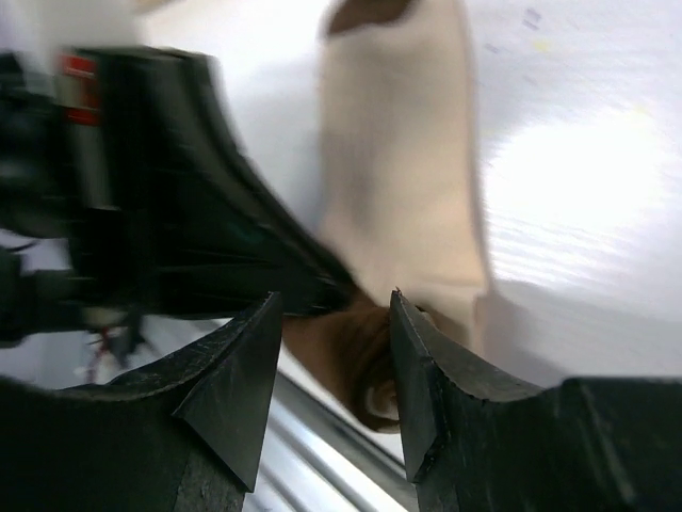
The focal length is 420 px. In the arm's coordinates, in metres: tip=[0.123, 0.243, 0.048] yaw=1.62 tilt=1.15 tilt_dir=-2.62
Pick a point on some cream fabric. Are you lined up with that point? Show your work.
Cream fabric: at (396, 82)
Spot straight below the gripper: (411, 302)
Offset right in the picture ≈ -0.006 m
Offset up in the picture ≈ 0.100 m
Picture right, in the arm's axes = (cos(yaw), sin(yaw)) = (cos(1.62), sin(1.62)) = (-0.049, 0.999)
Picture up, in the arm's axes = (-sin(yaw), cos(yaw)) = (-0.999, -0.049)
Move = offset right × picture right + offset up × picture up = -0.006 × (-0.049, 0.999) + 0.100 × (-0.999, -0.049) = (-0.100, -0.011) m
Target = tip + move = (0.123, 0.243) + (-0.100, -0.011) = (0.023, 0.232) m
Length of the move = √((-0.100)² + (-0.011)²) = 0.101 m
Lined up (within 0.02 m)? 0.101 ≥ 0.02, so no
